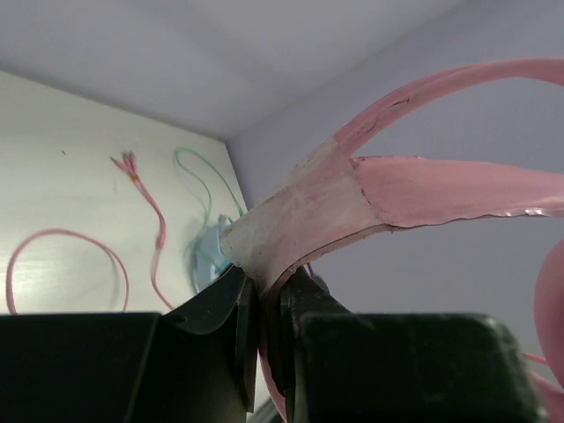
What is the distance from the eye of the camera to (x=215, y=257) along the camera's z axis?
71.6 cm

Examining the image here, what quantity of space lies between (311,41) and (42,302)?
69.1cm

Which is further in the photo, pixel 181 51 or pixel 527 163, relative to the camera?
pixel 527 163

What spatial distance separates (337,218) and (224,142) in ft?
3.359

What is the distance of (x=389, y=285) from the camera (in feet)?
2.877

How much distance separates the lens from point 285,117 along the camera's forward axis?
99.8 centimetres

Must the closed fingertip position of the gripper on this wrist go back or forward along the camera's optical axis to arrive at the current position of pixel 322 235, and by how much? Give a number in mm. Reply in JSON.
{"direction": "back", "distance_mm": 44}

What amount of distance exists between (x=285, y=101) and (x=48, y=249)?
700mm

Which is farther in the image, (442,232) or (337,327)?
(442,232)

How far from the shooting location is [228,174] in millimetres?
1025

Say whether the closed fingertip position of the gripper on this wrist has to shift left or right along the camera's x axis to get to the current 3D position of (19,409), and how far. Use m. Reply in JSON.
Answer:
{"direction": "left", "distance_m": 0.016}

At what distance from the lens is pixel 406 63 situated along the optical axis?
33.64 inches

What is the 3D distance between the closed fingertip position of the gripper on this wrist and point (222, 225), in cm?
64.0

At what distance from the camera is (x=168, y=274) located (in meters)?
0.673

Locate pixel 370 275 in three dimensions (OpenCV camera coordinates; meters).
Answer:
(0.224, 0.154, 0.899)

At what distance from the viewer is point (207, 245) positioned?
73.8cm

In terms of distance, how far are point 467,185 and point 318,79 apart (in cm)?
88.1

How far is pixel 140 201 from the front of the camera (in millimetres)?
682

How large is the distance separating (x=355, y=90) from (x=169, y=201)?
55.5 cm

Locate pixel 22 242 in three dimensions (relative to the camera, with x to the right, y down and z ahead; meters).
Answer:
(-0.358, 0.036, 0.466)

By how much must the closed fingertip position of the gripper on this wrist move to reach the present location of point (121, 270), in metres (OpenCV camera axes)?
(-0.272, 0.075, 0.434)

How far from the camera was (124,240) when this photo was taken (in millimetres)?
613

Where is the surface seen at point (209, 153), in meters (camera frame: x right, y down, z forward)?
(-0.213, -0.178, 0.976)

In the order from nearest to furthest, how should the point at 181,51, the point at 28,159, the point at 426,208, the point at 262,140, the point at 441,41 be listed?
1. the point at 426,208
2. the point at 28,159
3. the point at 181,51
4. the point at 441,41
5. the point at 262,140

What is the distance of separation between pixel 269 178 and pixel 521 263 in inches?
26.14

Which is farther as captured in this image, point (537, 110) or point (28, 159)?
point (537, 110)

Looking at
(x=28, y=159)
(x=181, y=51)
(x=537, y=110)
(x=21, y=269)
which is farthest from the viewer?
(x=537, y=110)
